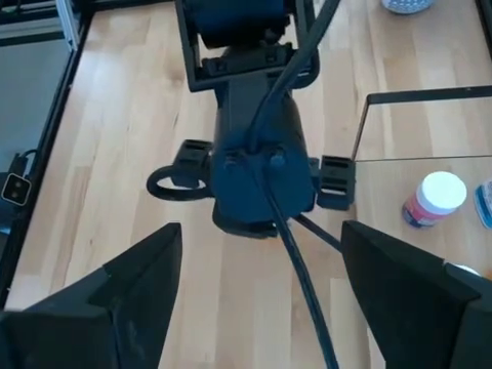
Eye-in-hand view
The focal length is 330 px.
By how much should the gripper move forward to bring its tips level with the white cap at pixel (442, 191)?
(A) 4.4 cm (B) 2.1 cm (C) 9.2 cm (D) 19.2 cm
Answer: D
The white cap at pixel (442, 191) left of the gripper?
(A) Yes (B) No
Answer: B
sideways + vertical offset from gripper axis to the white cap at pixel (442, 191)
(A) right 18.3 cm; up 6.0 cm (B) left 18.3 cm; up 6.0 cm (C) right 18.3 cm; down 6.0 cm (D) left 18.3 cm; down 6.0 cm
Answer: C
